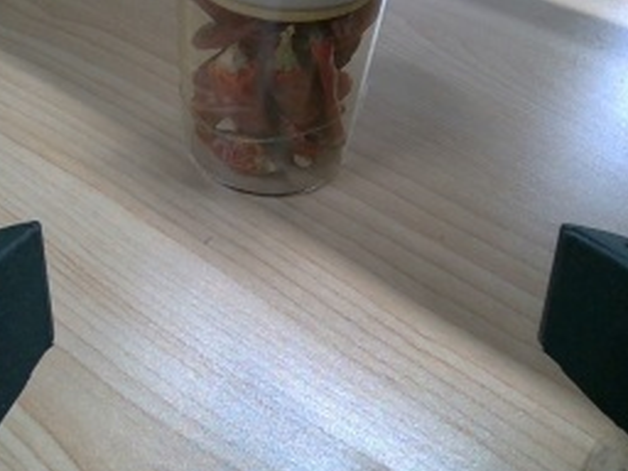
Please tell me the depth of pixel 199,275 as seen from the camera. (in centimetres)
17.1
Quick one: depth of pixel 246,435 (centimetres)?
14.4
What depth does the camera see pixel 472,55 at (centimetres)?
27.2
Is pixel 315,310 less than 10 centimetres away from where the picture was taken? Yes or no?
No.
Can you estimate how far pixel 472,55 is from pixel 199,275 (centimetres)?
18.4
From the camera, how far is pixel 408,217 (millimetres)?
200
